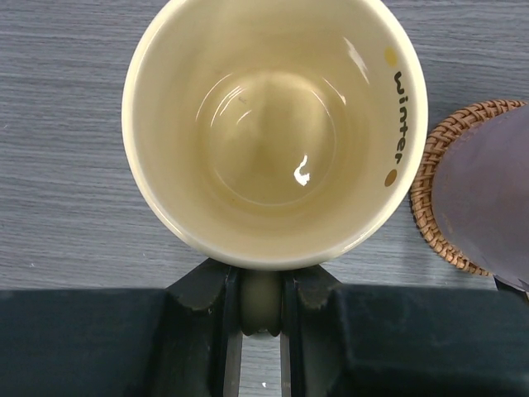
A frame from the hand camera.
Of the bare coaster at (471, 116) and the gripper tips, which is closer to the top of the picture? The bare coaster at (471, 116).
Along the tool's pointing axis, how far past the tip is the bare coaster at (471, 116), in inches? Around 2.6 in.
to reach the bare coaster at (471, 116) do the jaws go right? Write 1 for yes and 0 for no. 1
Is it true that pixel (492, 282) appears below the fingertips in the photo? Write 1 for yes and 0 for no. 1.
